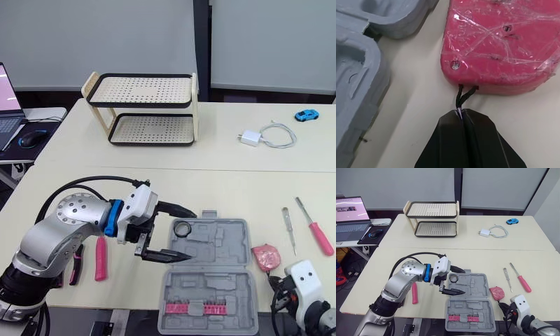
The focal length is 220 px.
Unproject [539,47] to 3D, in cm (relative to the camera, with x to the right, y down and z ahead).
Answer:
(3.9, -1.6, 9.5)

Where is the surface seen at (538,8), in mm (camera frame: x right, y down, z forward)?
(41, -34, 102)

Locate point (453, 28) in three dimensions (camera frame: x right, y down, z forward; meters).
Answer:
(0.002, -0.025, 0.102)

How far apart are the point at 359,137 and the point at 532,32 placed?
9.0 cm

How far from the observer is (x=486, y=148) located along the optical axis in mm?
66

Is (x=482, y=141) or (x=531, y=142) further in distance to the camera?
(x=531, y=142)

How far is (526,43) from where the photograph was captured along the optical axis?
96 millimetres

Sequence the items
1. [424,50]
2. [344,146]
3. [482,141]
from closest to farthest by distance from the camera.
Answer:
[482,141]
[344,146]
[424,50]

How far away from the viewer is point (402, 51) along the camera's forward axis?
118mm

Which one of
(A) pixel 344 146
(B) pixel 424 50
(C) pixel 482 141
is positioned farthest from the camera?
(B) pixel 424 50

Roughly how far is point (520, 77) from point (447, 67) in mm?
31

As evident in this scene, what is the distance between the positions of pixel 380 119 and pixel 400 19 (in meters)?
0.05

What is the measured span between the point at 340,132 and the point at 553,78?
0.318 ft

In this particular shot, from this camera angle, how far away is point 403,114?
10.4 cm

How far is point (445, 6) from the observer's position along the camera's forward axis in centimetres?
12.5

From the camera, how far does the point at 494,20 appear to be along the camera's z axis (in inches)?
4.00

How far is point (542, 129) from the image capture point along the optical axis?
97mm

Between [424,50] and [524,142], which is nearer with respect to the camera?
[524,142]

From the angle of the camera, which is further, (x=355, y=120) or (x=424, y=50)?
(x=424, y=50)

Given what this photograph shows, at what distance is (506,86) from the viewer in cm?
9.5

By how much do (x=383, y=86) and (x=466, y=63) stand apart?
0.04 m

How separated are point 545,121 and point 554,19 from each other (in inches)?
1.79

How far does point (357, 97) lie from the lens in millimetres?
91
